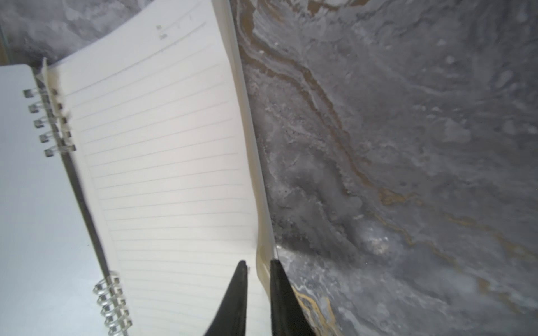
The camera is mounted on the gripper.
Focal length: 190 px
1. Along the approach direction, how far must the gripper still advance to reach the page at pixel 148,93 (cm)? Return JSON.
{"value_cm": 5.2}
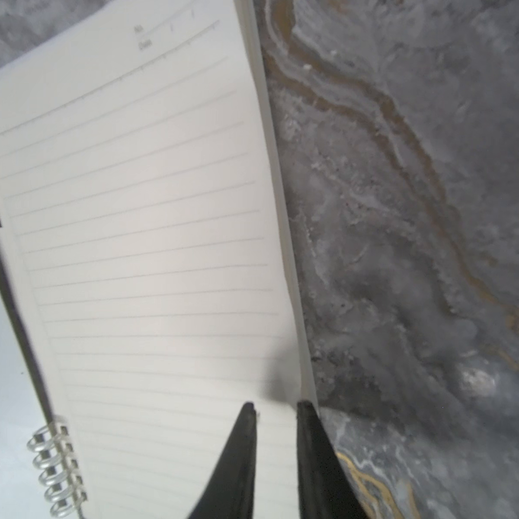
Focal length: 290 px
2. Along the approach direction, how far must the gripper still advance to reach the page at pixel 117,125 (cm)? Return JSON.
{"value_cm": 4.7}
